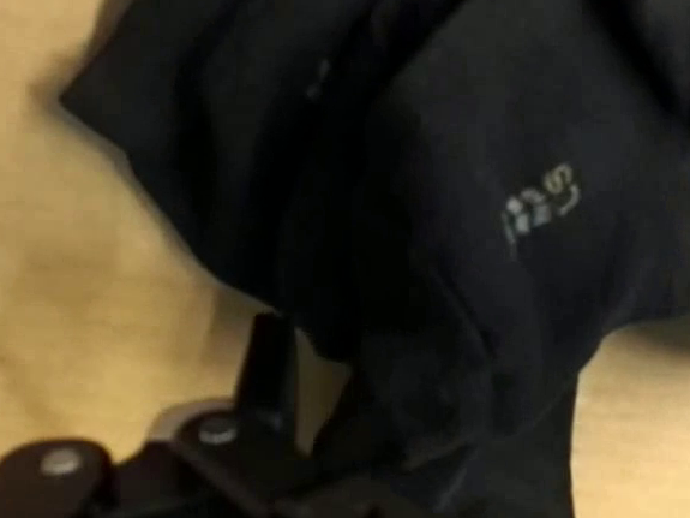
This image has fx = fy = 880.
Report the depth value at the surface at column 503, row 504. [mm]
214 millimetres
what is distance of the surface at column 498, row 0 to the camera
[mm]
156 millimetres
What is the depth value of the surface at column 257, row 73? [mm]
166 millimetres
